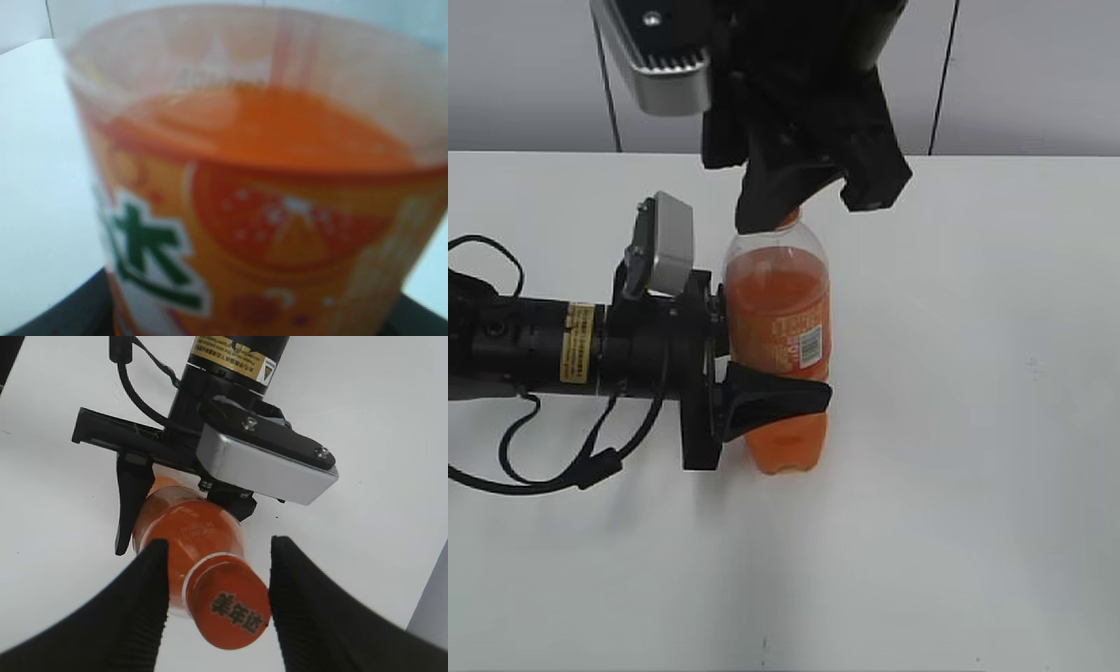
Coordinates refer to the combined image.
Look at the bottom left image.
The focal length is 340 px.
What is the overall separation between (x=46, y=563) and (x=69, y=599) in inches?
1.69

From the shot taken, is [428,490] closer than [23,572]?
No

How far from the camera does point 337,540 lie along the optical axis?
1.376 feet

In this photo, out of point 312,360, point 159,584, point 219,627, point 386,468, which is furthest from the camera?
point 386,468

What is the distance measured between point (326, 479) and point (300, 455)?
20 millimetres

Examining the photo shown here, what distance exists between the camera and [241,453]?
14.8 centimetres

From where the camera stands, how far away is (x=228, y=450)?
147 millimetres

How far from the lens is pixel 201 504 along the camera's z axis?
186 mm

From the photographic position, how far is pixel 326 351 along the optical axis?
1.251ft

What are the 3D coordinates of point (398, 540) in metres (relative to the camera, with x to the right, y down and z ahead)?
(0.223, 0.064, 0.445)

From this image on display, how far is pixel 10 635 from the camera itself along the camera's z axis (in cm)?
33.4

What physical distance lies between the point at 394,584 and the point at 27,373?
479 mm

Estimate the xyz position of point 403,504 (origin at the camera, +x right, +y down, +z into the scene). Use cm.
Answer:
(22.6, 1.6, 43.8)

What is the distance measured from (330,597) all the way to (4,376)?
1.099ft

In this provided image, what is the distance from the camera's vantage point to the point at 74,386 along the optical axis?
0.318 metres

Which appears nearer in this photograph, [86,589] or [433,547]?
[86,589]

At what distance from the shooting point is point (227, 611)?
0.395ft
